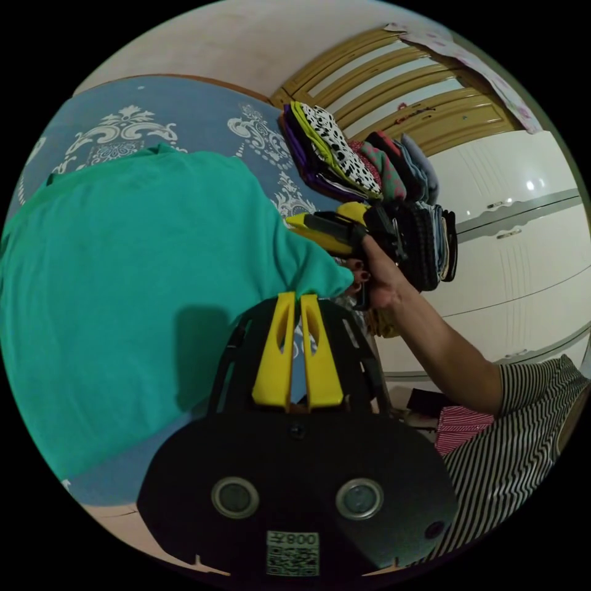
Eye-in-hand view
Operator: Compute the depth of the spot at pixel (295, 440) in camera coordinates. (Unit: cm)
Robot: 4.4 cm
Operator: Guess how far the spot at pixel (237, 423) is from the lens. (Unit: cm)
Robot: 4.8 cm
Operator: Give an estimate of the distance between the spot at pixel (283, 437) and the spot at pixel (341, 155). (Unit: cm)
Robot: 57.9 cm
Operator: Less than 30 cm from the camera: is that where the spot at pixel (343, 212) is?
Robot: No
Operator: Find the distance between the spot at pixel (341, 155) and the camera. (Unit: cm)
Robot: 37.7 cm
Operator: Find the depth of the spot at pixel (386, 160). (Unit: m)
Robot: 0.646 m
